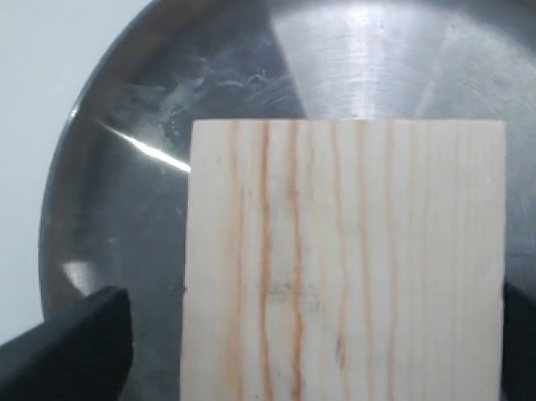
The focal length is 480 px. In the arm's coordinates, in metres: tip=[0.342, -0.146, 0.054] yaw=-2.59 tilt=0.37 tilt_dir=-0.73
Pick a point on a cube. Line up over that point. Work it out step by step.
Cube: pixel (348, 272)
Where the gripper would land: (314, 337)
Error right in the image ~ 0.009 m
Error up in the image ~ 0.017 m
Image right, in the arm's axes = (cos(yaw), sin(yaw)) = (cos(-2.59), sin(-2.59)) = (-0.852, -0.524)
Image up, in the arm's axes = (-sin(yaw), cos(yaw)) = (0.524, -0.852)
Move = error right * image right + error up * image up = 0.009 * (-0.852, -0.524) + 0.017 * (0.524, -0.852) = (0.001, -0.019) m
Target = tip + move = (0.342, -0.146) + (0.001, -0.019) = (0.343, -0.165) m
Distance to move = sqrt(0.001**2 + (-0.019)**2) = 0.019 m
Lined up already (within 0.02 m)? 0.019 < 0.02, so yes
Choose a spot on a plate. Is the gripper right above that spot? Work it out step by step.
Plate: pixel (387, 58)
Where the gripper would land: (314, 337)
Error right in the image ~ 0.022 m
Error up in the image ~ 0.093 m
Image right, in the arm's axes = (cos(yaw), sin(yaw)) = (cos(-2.59), sin(-2.59)) = (-0.852, -0.524)
Image up, in the arm's axes = (-sin(yaw), cos(yaw)) = (0.524, -0.852)
Move = error right * image right + error up * image up = 0.022 * (-0.852, -0.524) + 0.093 * (0.524, -0.852) = (0.030, -0.091) m
Target = tip + move = (0.342, -0.146) + (0.030, -0.091) = (0.372, -0.237) m
Distance to move = sqrt(0.030**2 + (-0.091)**2) = 0.096 m
Lined up (within 0.02 m)? 0.096 >= 0.02, so no
